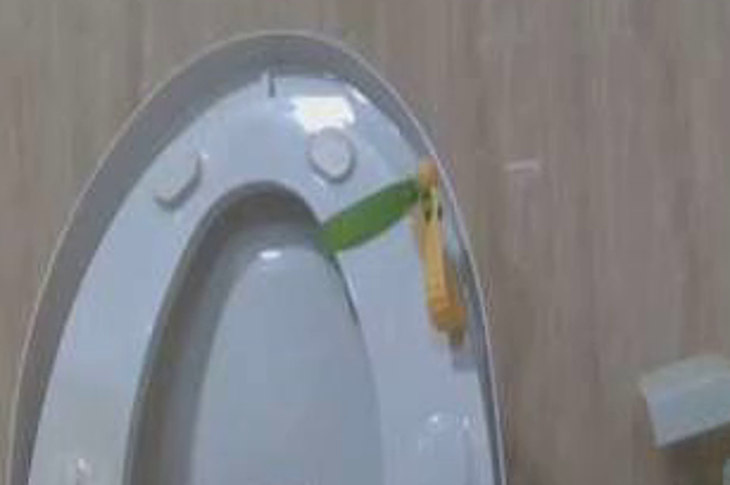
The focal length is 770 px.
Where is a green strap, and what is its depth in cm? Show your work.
Position in the image: (379, 210)
Opposite edges: (324, 243), (417, 191)
Span in the image = √((417 - 324)² + (243 - 191)²) = 107 px
Real span ≈ 8.1 cm
Distance = focal length × real span / span in the image = 770 × 8.1 / 107 = 58.3 cm
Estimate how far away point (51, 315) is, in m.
0.637
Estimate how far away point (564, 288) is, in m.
0.902
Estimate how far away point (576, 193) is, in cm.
90.0
